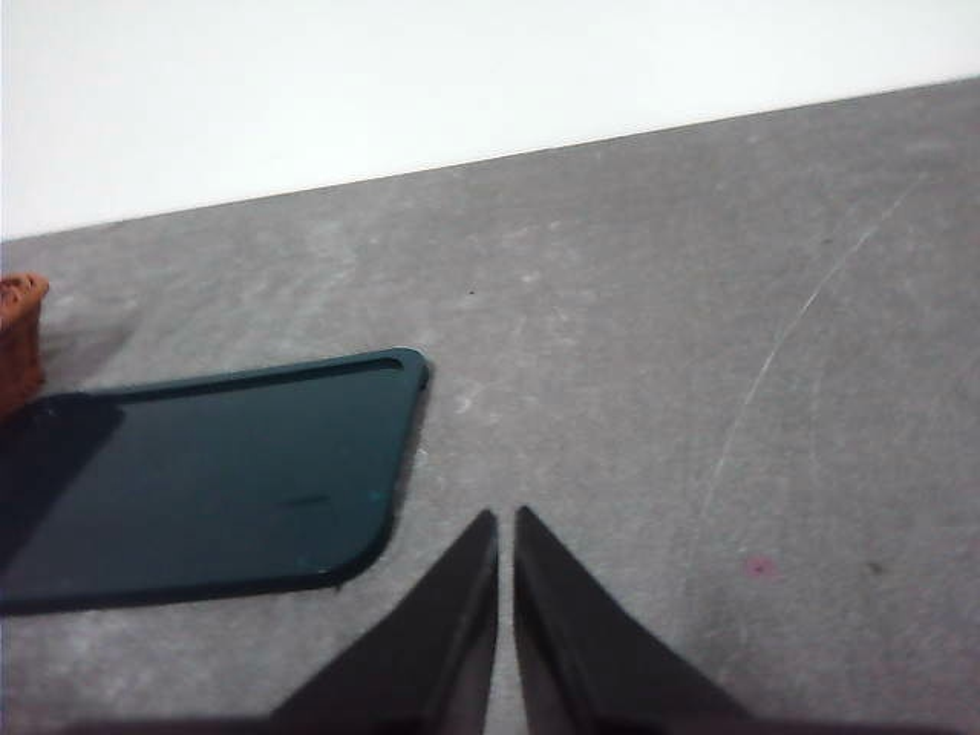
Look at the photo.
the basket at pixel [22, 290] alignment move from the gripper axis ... 30.6 cm left, 4.3 cm down
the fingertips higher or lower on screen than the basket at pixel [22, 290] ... lower
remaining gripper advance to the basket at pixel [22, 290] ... 32.5 cm
